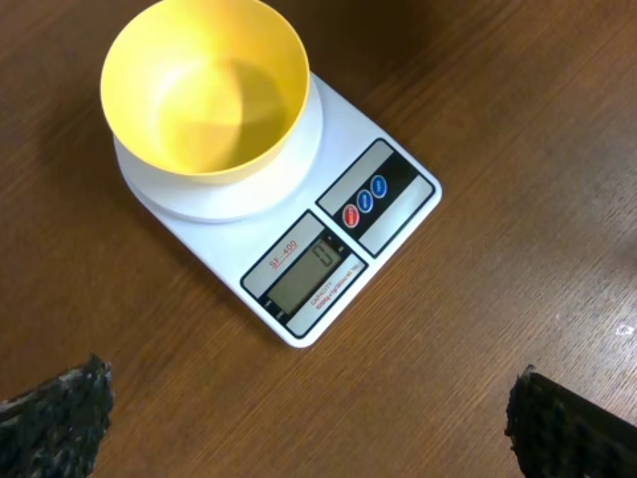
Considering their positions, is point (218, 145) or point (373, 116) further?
point (373, 116)

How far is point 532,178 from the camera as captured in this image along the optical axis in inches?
12.69

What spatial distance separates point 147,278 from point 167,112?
0.115 m

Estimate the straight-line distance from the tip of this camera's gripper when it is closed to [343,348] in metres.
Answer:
0.201

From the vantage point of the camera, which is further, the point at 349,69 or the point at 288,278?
the point at 349,69

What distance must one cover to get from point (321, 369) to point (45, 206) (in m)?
0.234

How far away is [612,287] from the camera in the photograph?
0.303 meters

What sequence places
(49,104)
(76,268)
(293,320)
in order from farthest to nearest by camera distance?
(49,104)
(76,268)
(293,320)

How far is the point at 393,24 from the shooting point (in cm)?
35.5

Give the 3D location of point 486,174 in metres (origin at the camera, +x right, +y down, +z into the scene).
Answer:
(0.126, -0.048, 0.323)

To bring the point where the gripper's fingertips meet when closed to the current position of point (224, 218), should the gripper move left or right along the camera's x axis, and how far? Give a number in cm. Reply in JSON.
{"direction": "left", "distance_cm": 5.9}

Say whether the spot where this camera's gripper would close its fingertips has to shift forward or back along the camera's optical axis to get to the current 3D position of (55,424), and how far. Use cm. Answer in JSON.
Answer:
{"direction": "back", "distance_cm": 2.0}

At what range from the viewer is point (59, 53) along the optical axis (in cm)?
34.8

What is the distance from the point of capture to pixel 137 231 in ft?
1.020

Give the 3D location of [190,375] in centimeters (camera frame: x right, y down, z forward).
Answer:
(-8.6, 9.1, 28.7)

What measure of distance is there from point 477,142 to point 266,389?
237 millimetres

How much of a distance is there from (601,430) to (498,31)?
363mm

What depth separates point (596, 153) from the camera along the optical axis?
1.075ft

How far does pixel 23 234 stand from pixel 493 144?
35.6cm

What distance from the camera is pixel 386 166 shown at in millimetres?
303

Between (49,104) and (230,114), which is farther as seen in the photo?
(49,104)

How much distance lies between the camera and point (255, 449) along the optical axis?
276 mm

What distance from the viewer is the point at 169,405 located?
0.282 m

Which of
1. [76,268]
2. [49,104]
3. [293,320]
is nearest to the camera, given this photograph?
[293,320]

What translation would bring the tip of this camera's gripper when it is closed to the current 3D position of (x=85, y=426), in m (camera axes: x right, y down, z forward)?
(-0.045, 0.004, -0.010)

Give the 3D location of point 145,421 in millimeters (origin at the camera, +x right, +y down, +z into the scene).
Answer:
(-113, 119, 279)

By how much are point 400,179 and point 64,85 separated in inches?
10.82
